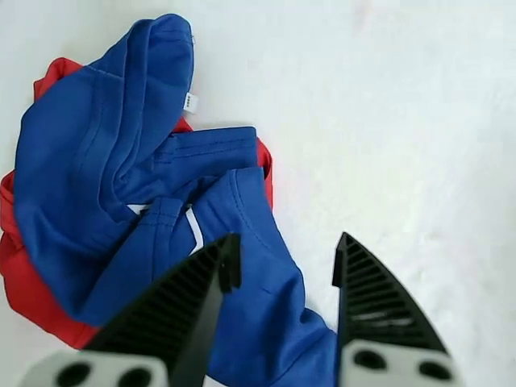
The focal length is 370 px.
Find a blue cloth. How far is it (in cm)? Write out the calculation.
Position in the image: (99, 152)
Edge pixels: (44, 279), (264, 192)
Span in pixels = √((264 − 44)² + (279 − 192)²) = 237 px
Physical span ≈ 13.7 cm
Depth = focal length × physical span / span in pixels = 370 × 13.7 / 237 = 21.4 cm
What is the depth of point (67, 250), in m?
0.216
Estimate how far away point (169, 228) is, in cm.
21.3
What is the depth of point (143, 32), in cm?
24.0
